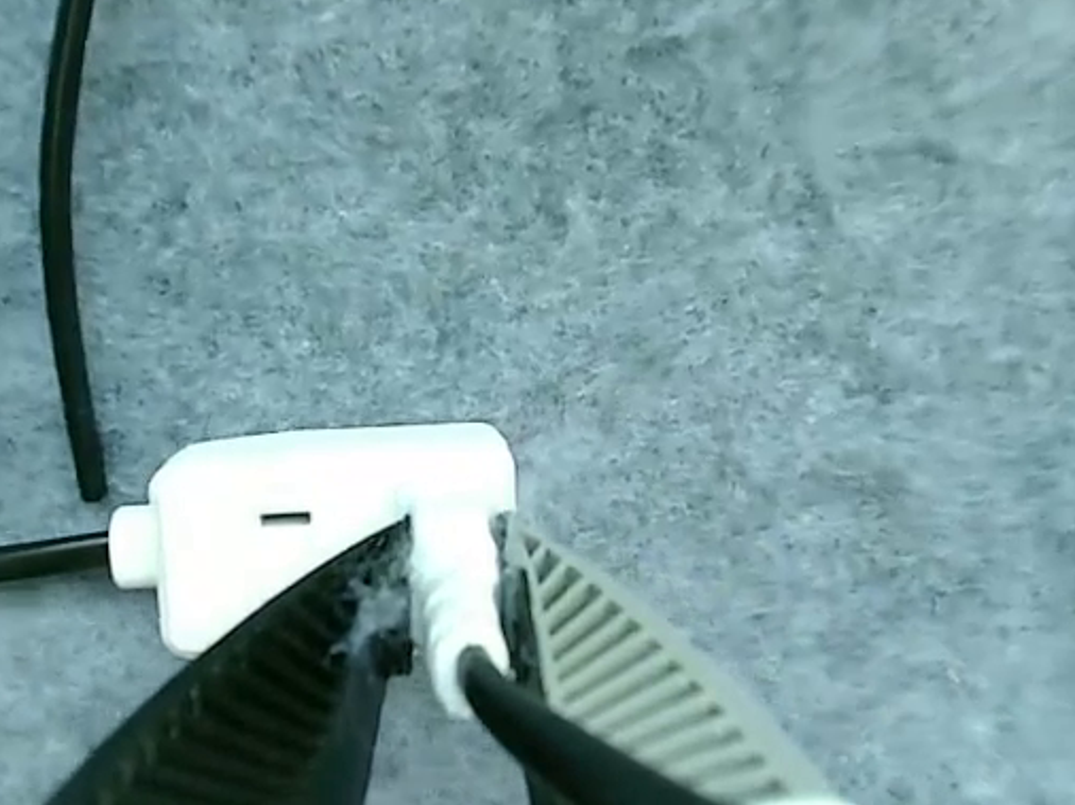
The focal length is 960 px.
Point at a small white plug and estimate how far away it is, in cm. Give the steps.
Position in the image: (243, 515)
Opposite edges: (118, 584), (472, 423)
Apparent size = sqrt((472 - 118)^2 + (584 - 423)^2) = 389 px
Real size ≈ 5.1 cm
Distance from the camera = focal length * real size / apparent size = 960 * 5.1 / 389 = 12.6 cm
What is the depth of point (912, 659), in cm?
14.3
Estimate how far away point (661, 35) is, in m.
0.115
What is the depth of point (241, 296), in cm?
12.3
